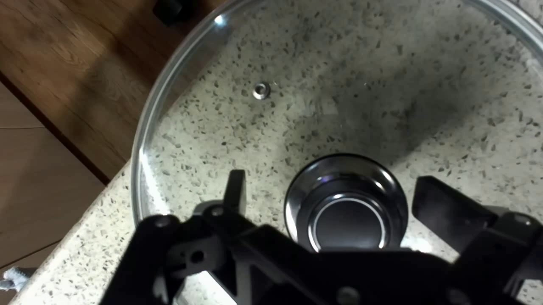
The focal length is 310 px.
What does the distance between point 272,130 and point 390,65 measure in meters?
0.08

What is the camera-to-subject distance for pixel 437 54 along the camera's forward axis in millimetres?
171

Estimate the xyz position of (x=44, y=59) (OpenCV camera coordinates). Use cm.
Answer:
(-84.9, -34.8, 115.4)

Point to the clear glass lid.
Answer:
[254,139]

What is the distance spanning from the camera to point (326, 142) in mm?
187

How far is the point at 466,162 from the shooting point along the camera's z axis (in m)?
0.17

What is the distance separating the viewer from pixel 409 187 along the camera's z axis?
18.2 centimetres

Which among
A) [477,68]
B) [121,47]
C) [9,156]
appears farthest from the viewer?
[121,47]

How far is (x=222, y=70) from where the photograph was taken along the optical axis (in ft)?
0.63

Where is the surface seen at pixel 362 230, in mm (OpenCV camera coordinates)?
(39, 34, 136)

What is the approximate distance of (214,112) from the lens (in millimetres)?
196

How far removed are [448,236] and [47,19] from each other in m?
1.44

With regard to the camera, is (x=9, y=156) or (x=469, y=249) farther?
(x=9, y=156)

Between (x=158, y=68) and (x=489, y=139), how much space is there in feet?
3.56

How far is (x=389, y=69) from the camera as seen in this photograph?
0.18 metres

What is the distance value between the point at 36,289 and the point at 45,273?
0.02m

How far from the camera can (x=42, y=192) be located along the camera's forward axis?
0.86 metres

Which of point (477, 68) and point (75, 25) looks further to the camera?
point (75, 25)
